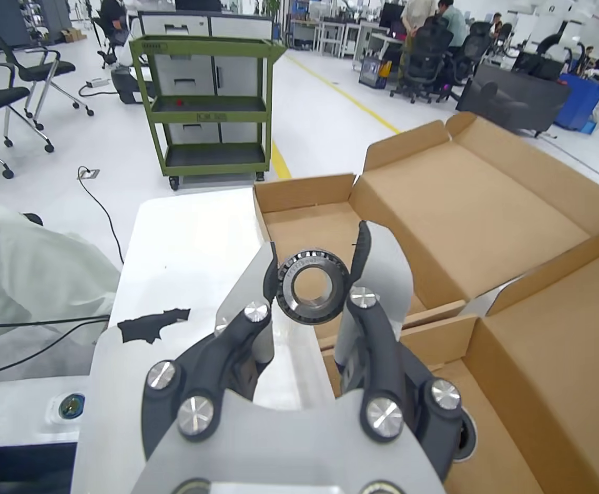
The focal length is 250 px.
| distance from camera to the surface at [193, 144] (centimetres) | 164.5 |
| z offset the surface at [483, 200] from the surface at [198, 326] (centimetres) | 12.8 |
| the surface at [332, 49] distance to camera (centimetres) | 459.8 |
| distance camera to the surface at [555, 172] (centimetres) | 34.8 |
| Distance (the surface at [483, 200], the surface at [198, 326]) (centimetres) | 44.6 |
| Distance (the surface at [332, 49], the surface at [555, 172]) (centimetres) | 563.9 |
